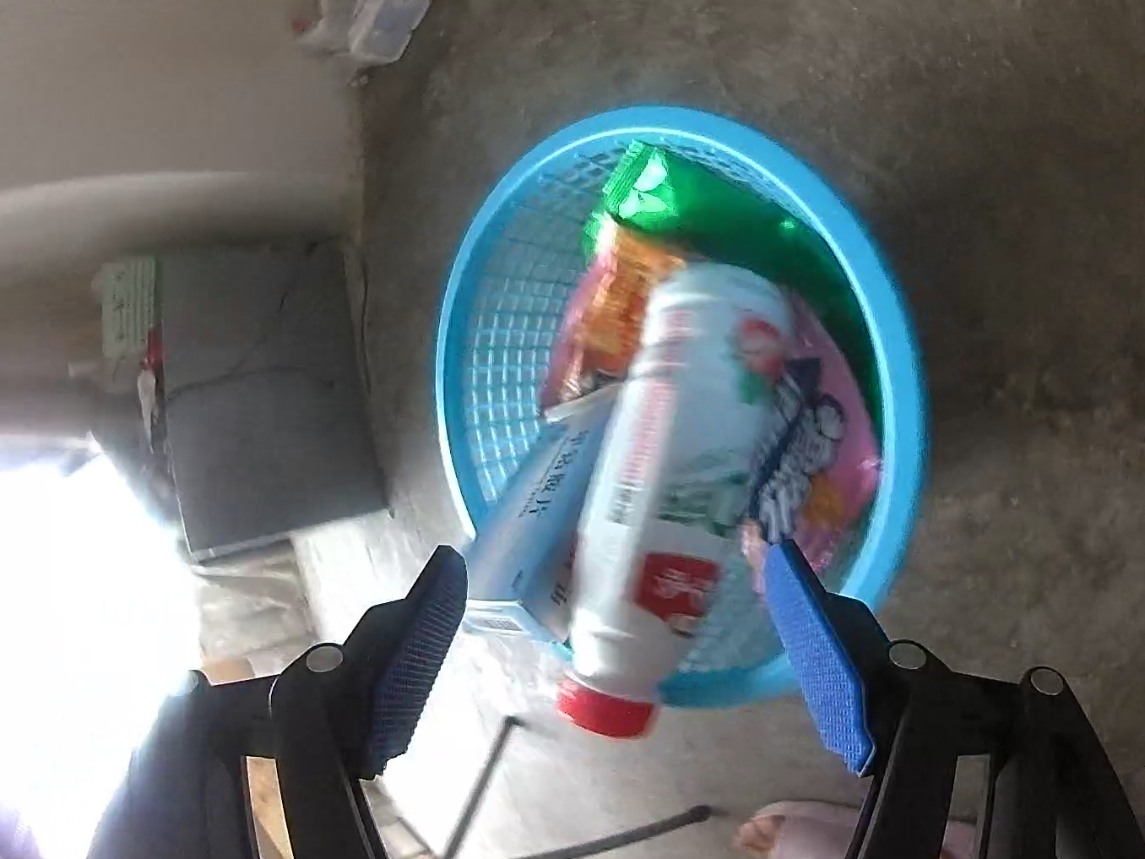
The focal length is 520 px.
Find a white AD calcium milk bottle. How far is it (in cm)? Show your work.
Location: (667, 496)
Opposite edges: (593, 478), (739, 521)
Size in pixels = sqrt((739 - 593)**2 + (521 - 478)**2) = 152 px
Actual size ~ 5.9 cm
Distance = focal length * actual size / size in pixels = 520 * 5.9 / 152 = 20.2 cm
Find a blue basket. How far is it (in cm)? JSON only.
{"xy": [517, 267], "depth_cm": 27.1}
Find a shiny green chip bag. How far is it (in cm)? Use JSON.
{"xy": [676, 202], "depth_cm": 20.5}
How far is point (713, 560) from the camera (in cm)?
18.2
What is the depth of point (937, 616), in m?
0.293
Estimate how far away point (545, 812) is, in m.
0.695
